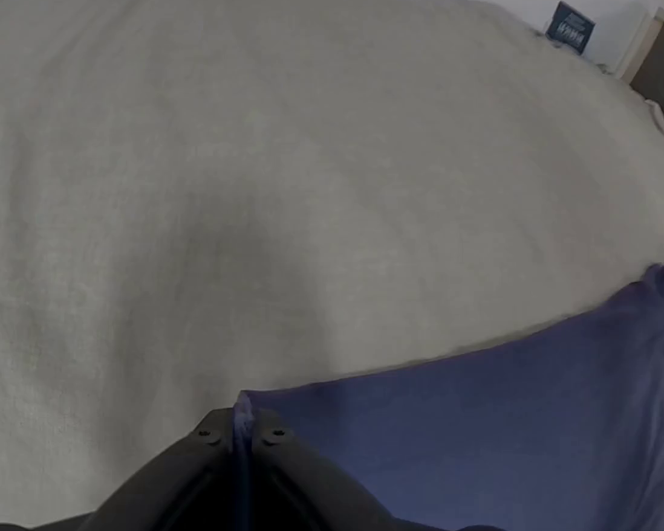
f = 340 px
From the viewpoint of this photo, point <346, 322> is 6.2in away.
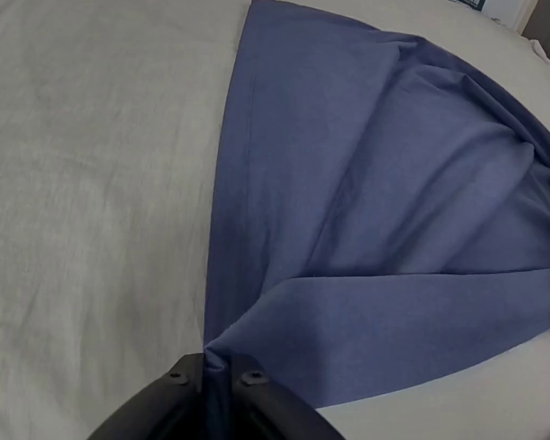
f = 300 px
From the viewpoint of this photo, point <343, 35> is 11.2in away.
